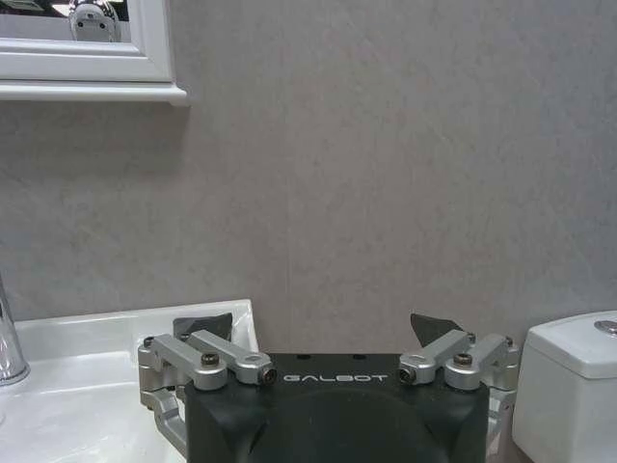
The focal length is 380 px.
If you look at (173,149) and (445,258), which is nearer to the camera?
(173,149)

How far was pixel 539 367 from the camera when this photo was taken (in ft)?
2.93

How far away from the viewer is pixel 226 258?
72.6 centimetres

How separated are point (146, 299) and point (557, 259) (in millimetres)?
950

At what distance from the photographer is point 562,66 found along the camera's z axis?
796 mm

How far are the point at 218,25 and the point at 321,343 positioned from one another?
2.125ft

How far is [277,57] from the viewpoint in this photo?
2.164 ft

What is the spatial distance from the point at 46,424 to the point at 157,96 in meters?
0.53

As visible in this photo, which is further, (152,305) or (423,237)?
(423,237)

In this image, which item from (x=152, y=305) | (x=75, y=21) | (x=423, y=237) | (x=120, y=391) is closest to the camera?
(x=75, y=21)

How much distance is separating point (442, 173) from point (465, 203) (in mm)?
90

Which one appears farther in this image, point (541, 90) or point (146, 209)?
point (541, 90)

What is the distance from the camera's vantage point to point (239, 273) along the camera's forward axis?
73.9 centimetres

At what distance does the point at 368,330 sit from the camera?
0.84m

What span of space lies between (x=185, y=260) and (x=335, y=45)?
0.48m

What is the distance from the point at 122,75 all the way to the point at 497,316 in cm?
92.9

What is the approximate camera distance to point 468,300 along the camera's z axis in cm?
88.0

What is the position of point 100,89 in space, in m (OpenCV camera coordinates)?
(-0.275, -0.200, 0.509)

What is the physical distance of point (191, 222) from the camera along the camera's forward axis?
0.69 metres

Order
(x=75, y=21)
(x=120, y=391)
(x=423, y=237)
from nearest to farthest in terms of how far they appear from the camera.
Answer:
(x=75, y=21), (x=120, y=391), (x=423, y=237)

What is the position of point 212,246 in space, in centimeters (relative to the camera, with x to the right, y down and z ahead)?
(-17.0, 2.1, 71.4)

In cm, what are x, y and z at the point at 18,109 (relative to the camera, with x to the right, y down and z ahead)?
(-44.8, -20.0, 58.9)

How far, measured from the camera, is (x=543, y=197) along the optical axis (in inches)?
33.98
